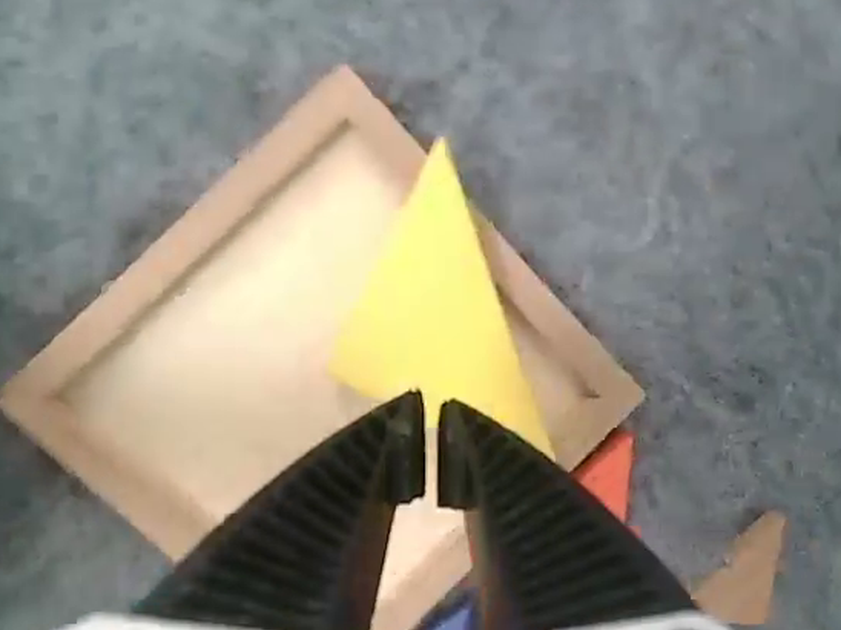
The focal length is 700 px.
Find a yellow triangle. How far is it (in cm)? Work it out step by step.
Pixel: (432, 290)
Edge pixels: (334, 352), (498, 296)
Span in the image = sqrt((498 - 334)^2 + (352 - 296)^2) = 173 px
Physical span: about 4.9 cm
Depth = focal length * physical span / span in the image = 700 * 4.9 / 173 = 19.8 cm
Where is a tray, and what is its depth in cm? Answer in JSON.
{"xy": [177, 252], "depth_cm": 19.3}
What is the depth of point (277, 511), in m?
0.095
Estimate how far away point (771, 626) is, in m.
0.223
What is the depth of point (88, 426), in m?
0.193
